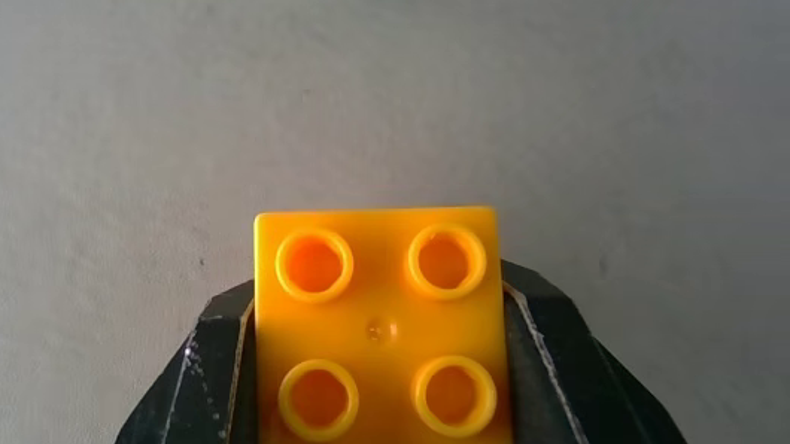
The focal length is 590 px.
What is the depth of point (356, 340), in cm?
7.9
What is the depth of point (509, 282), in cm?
8.3
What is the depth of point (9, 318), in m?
0.122
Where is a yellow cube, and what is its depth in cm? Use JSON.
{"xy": [383, 367], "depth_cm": 7.8}
